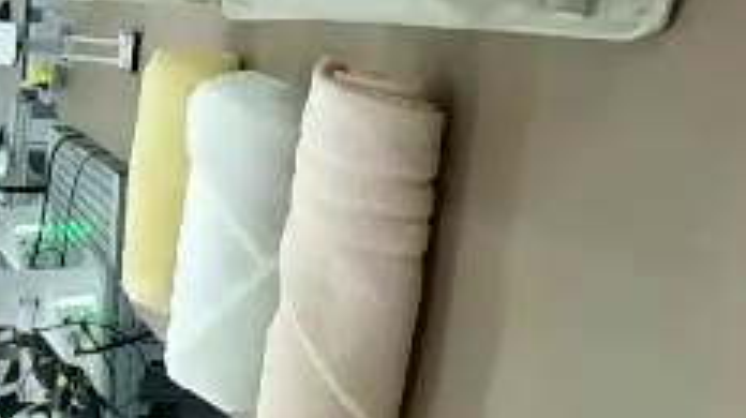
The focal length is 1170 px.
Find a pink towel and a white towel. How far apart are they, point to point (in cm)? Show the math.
Pink towel: pixel (339, 345), depth ≈ 57.2 cm
White towel: pixel (239, 117), depth ≈ 70.2 cm
Offset across the image ≈ 14.4 cm
Depth offset = 70.2 − 57.2 = 13.0 cm
Distance = √(offset across the image² + depth offset²) = √(14.4² + 13.0²) = 19.4 cm
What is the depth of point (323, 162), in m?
0.564
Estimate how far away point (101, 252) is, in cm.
236.2
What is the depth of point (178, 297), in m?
0.751
